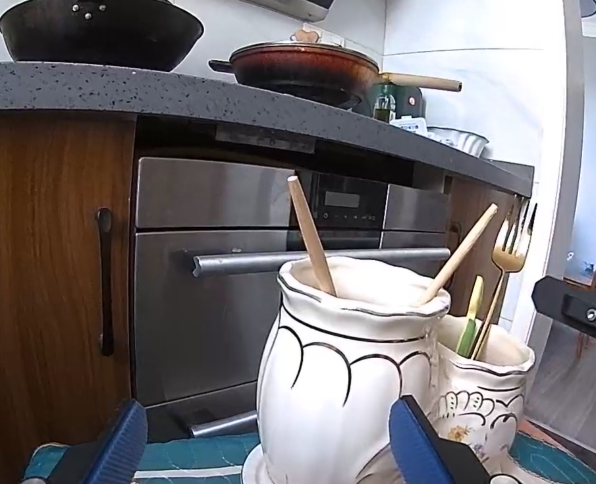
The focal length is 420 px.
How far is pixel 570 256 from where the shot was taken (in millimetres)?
2988

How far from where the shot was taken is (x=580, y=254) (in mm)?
2958

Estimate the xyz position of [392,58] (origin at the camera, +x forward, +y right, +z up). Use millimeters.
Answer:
(1369, 344, 665)

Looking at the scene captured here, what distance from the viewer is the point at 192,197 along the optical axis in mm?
434

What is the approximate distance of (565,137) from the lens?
0.948 m

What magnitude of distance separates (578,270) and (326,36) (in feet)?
9.626

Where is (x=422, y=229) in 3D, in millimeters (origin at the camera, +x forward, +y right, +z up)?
(725, 224, 27)

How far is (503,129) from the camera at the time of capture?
3.536 ft

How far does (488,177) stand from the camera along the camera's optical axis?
821 mm

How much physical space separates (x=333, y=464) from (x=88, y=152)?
0.338 meters

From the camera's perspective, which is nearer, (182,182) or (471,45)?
(182,182)

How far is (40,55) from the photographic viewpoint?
19.50 inches

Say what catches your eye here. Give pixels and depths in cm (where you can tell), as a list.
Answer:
- green-and-yellow utensil (470,318): 26.5 cm
- small jar (485,392): 19.9 cm
- steel oven (214,277)
- tall jar (337,372): 16.9 cm
- gold fork (512,250): 28.5 cm

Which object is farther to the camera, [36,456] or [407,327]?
[36,456]

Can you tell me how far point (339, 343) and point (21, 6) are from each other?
2.076 ft

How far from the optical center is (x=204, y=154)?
48.6cm

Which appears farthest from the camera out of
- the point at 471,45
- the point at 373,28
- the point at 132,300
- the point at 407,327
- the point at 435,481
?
the point at 373,28

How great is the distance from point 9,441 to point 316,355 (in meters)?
0.386
